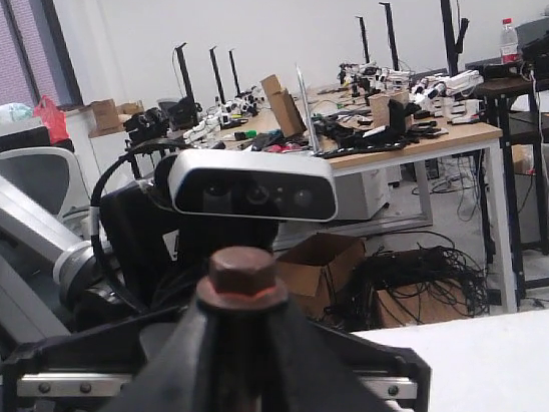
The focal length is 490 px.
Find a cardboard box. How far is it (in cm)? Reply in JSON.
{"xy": [105, 112], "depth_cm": 465.9}
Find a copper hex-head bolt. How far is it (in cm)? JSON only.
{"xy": [241, 283], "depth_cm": 10.6}
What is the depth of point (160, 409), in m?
0.069
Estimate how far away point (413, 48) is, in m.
4.420
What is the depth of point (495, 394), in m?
0.528
